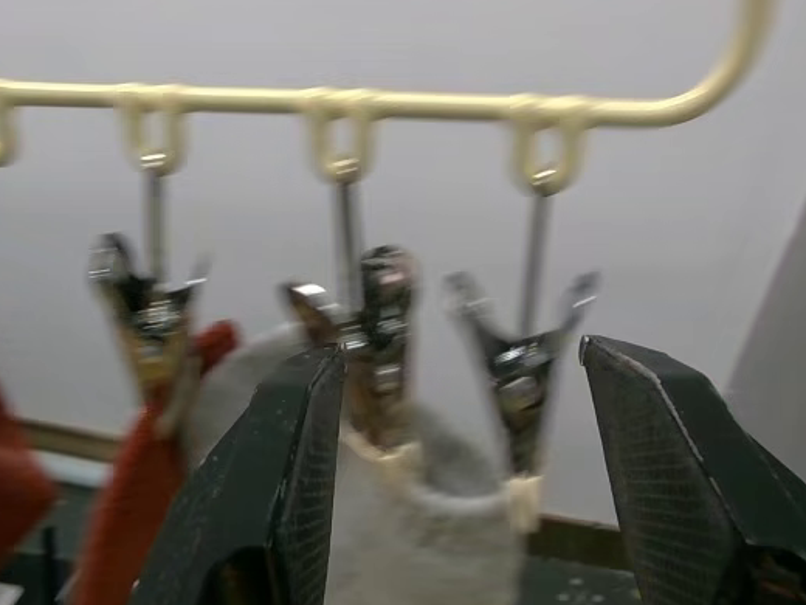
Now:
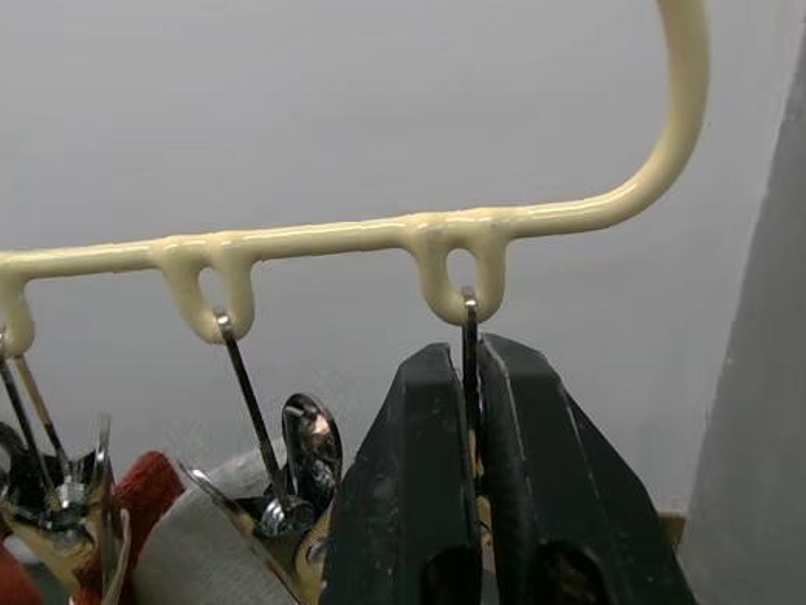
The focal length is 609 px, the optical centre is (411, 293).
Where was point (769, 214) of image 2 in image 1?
[803, 234]
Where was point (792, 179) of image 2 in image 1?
out of view
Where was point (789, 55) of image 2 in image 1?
out of view
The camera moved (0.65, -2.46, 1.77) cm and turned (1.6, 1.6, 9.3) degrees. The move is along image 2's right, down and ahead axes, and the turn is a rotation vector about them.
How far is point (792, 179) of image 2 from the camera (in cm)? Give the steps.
Same point in image 1: out of view, so can't triangulate
Estimated depth ≈ 54.8 cm
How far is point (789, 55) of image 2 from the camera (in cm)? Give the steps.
Same point in image 1: out of view, so can't triangulate
Estimated depth ≈ 52.2 cm
